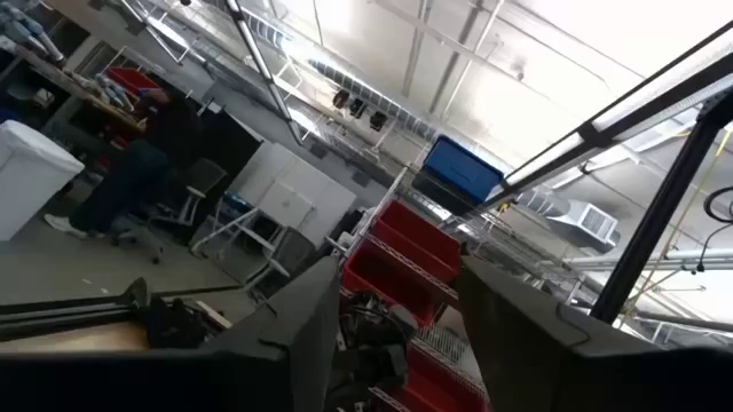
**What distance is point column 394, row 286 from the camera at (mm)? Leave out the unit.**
2116

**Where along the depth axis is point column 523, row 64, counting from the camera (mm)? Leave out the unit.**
2643

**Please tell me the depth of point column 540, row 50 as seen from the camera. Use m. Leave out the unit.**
2.478

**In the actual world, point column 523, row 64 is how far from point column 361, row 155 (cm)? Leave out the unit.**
231.2

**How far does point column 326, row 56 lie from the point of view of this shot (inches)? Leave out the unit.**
145.2

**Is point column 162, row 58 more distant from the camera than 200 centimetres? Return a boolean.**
True

